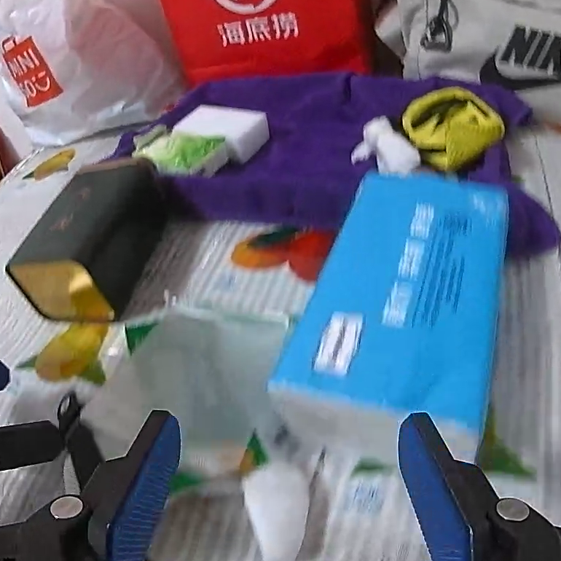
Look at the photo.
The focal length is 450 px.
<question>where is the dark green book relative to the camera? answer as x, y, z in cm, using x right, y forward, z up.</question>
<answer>[-12.9, 25.7, 2.5]</answer>
